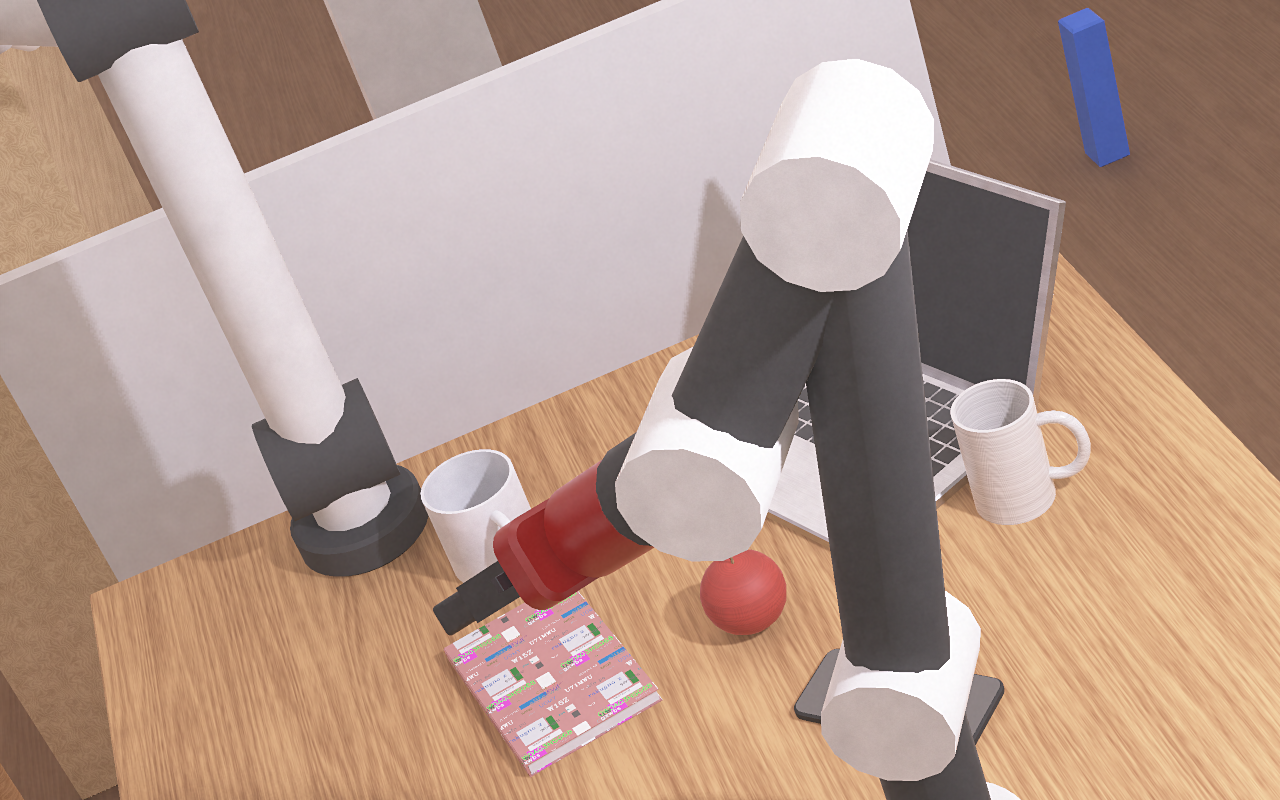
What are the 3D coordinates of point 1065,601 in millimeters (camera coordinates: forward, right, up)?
(1756, 327, -155)

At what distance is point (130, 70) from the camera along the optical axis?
1.789 meters

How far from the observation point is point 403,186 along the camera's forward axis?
2243mm

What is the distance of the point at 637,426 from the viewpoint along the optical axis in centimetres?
209.4

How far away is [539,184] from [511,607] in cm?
52.0

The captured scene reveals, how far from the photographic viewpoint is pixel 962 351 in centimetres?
197.1

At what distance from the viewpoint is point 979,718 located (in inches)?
65.93

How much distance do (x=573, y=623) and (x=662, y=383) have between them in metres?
0.583

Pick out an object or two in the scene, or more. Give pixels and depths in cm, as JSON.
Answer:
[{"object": "book", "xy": [551, 679], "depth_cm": 183.6}]

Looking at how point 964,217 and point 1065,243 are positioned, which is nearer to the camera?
point 964,217

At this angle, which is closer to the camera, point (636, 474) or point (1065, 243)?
point (636, 474)

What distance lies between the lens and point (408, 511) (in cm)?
203.8

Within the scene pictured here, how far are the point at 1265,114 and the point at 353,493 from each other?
2.023 m

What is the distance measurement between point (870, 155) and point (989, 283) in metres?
0.779

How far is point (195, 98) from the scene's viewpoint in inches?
71.83

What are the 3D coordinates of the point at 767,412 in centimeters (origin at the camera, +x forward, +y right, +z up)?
(127.8, 7.1, -0.7)

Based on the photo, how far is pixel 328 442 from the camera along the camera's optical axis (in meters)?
1.984
